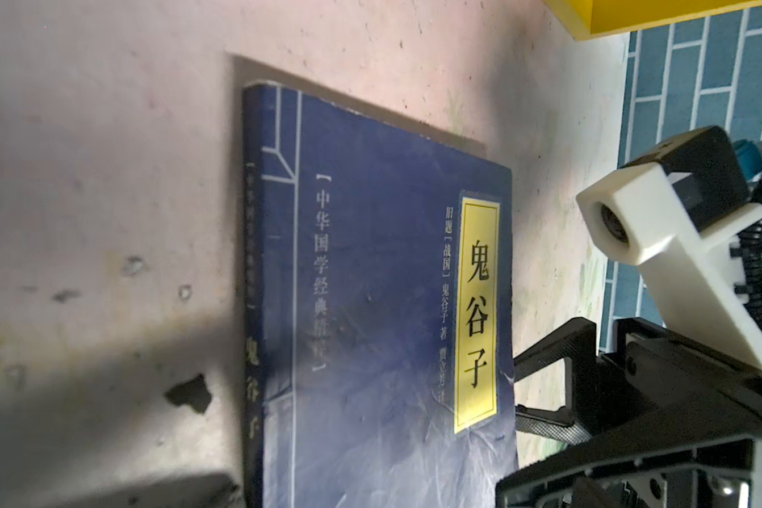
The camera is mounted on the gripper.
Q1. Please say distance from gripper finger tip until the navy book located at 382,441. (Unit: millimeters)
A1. 20

